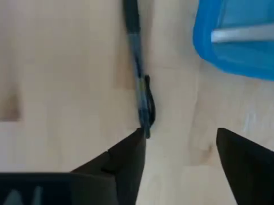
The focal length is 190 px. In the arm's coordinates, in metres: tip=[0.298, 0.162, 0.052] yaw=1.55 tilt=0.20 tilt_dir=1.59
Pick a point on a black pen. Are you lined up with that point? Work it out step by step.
Black pen: pixel (138, 74)
Where the gripper would land: (163, 102)
Offset right in the picture ≈ -0.021 m
Offset up in the picture ≈ 0.027 m
Picture right, in the arm's axes = (cos(yaw), sin(yaw)) = (cos(1.55), sin(1.55)) = (0.021, 1.000)
Picture up, in the arm's axes = (-sin(yaw), cos(yaw)) = (-1.000, 0.021)
Move = offset right · picture right + offset up · picture up = -0.021 · (0.021, 1.000) + 0.027 · (-1.000, 0.021) = (-0.027, -0.020) m
Goal = tip + move = (0.298, 0.162) + (-0.027, -0.020) = (0.271, 0.142) m
Length of the move = √((-0.027)² + (-0.020)²) = 0.034 m
Lined up (within 0.02 m)? 0.034 ≥ 0.02, so no
